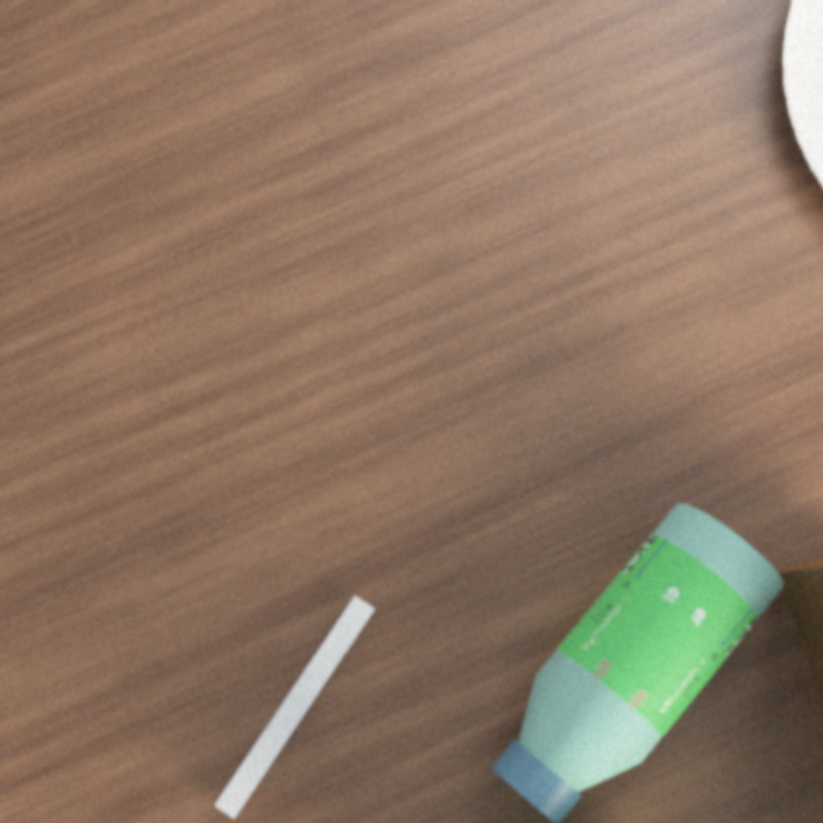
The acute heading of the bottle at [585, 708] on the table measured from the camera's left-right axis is 50°.
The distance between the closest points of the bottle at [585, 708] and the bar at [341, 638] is 6 centimetres.
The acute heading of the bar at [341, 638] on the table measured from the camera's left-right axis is 56°.
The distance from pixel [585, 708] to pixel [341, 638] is 9 centimetres.
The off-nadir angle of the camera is 9°.
